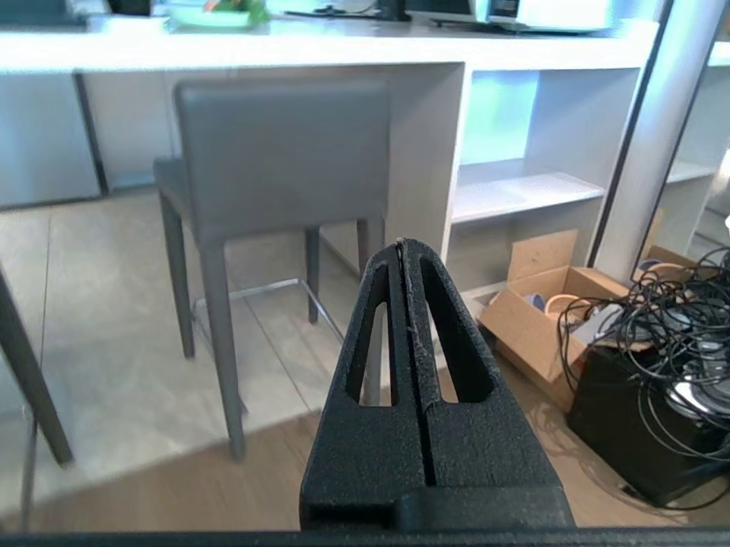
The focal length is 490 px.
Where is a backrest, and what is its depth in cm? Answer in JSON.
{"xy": [284, 137], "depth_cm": 82.7}
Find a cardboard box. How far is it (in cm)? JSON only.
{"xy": [544, 274], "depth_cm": 146.4}
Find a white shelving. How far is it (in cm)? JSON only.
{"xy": [506, 187], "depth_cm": 140.7}
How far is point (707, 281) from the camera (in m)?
1.197
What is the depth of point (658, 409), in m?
1.007
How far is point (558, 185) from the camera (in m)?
1.445
